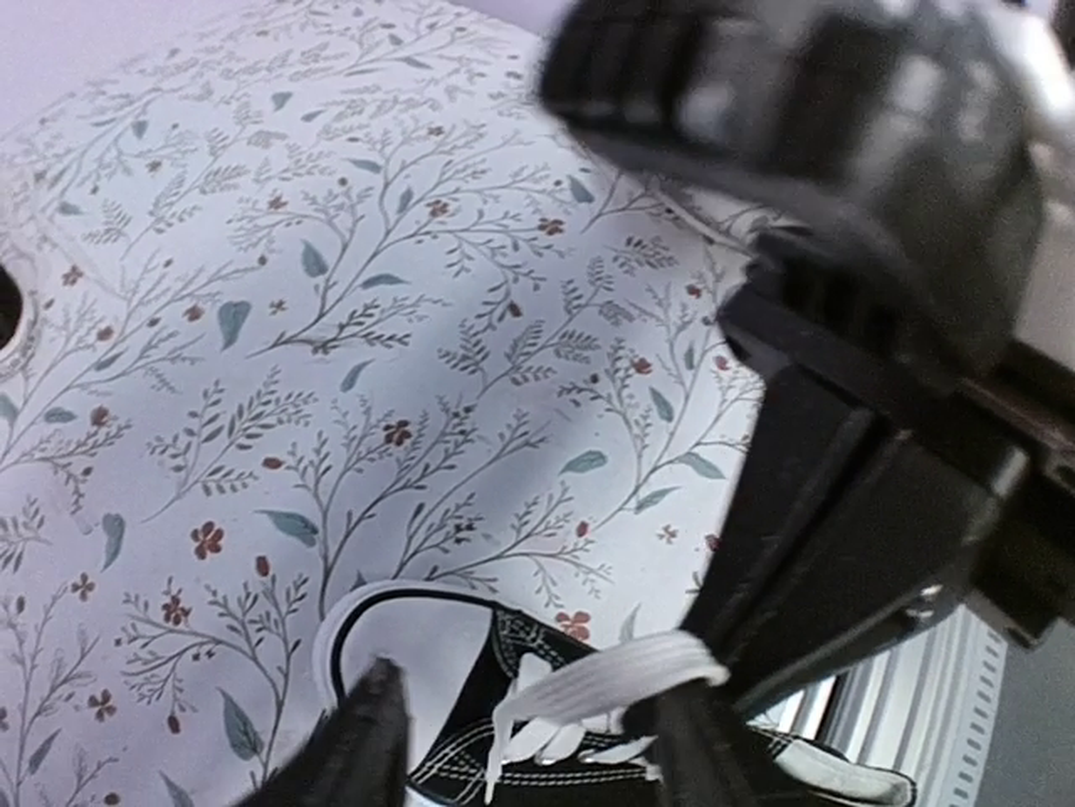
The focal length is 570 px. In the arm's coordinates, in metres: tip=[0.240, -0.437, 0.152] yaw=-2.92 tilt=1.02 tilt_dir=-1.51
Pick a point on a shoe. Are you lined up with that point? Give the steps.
Shoe: pixel (476, 656)
Where the gripper would land if lowered straight down: (460, 698)
Gap right in the image ≈ 0.005 m
Gap up in the image ≈ 0.015 m
Image right, in the arm's axes = (cos(yaw), sin(yaw)) = (cos(-2.92), sin(-2.92)) = (-0.976, -0.220)
Image up, in the arm's axes = (-sin(yaw), cos(yaw)) = (0.220, -0.976)
Move = gap right · image right + gap up · image up = 0.005 · (-0.976, -0.220) + 0.015 · (0.220, -0.976) = (-0.002, -0.016) m
New position = tip + move = (0.240, -0.437) + (-0.002, -0.016) = (0.238, -0.453) m
Distance to move = √((-0.002)² + (-0.016)²) = 0.016 m
Lined up (within 0.02 m)? 0.016 < 0.02, so yes
